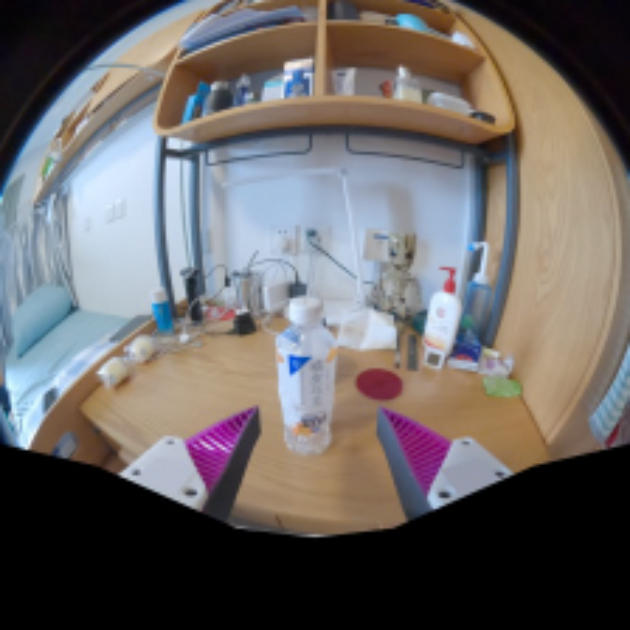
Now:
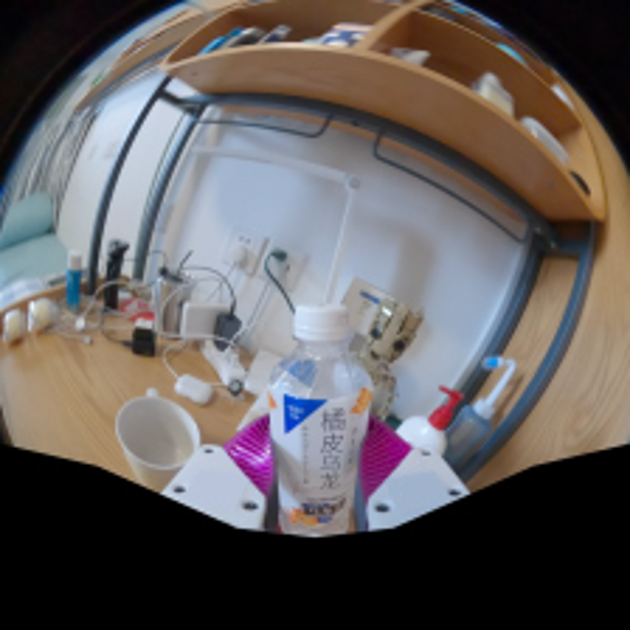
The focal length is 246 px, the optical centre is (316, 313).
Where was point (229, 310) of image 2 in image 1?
[294, 280]
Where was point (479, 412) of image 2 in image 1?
[478, 281]
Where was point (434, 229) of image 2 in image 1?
[404, 178]
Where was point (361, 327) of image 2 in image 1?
[382, 257]
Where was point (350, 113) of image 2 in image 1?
[323, 129]
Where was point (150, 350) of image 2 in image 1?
[251, 327]
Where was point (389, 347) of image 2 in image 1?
[404, 259]
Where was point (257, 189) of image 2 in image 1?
[276, 196]
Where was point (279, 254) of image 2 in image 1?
[311, 232]
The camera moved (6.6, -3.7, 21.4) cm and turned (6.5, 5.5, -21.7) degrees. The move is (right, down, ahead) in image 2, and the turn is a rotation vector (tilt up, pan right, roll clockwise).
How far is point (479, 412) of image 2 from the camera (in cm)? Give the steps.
In image 1: (478, 281)
Lens distortion: too large to triangulate
Depth ≈ 29.7 cm
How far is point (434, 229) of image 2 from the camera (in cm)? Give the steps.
In image 1: (404, 178)
Lens distortion: too large to triangulate
Depth ≈ 40.8 cm
